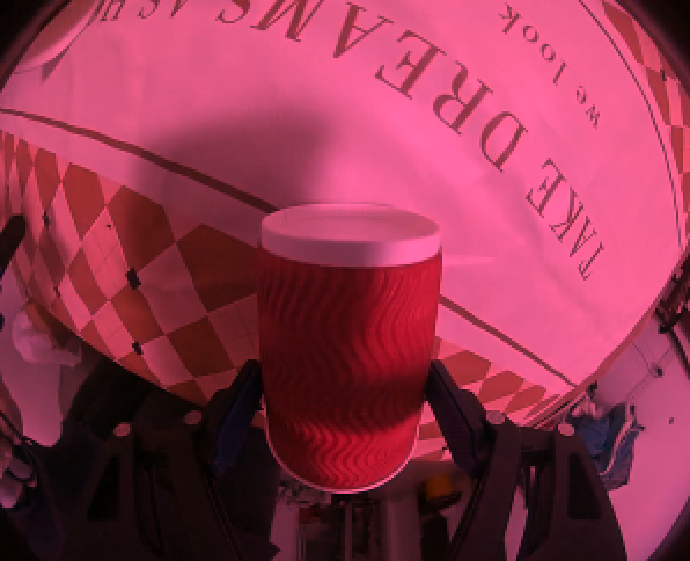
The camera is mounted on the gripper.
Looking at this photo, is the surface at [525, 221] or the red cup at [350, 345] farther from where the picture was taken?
the surface at [525, 221]
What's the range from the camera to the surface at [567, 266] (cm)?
around 12.7 centimetres
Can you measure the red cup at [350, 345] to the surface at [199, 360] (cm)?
around 16.8 centimetres
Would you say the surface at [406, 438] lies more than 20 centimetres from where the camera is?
no
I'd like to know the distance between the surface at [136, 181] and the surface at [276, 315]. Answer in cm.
around 11.6 centimetres
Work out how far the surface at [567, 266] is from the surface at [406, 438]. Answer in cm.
around 14.6 centimetres
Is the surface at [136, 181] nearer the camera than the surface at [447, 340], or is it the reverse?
the surface at [136, 181]
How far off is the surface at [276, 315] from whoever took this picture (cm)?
around 7.9 centimetres
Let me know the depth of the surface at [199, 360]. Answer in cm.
around 18.6 centimetres
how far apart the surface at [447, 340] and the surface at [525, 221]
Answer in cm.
around 9.2 centimetres
